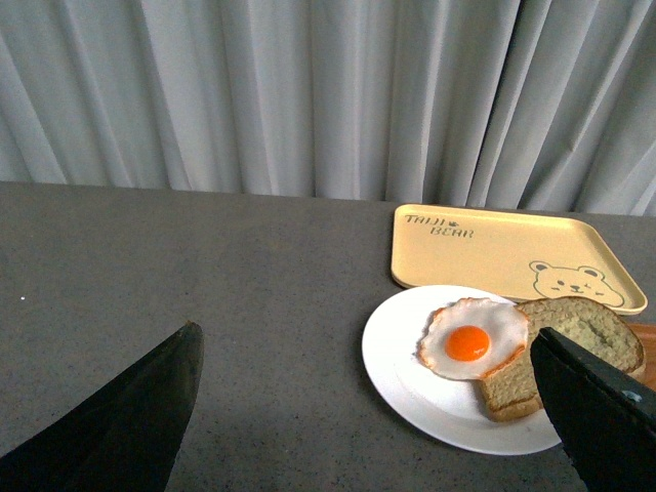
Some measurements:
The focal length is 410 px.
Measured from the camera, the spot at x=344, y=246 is 59.7 centimetres away.
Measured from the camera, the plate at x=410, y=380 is 38.2 centimetres away.
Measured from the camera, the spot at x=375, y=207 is 70.7 centimetres away.
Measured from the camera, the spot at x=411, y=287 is 50.4 centimetres away.
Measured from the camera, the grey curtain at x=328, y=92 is 62.1 centimetres away.
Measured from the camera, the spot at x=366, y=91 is 63.7 centimetres away.
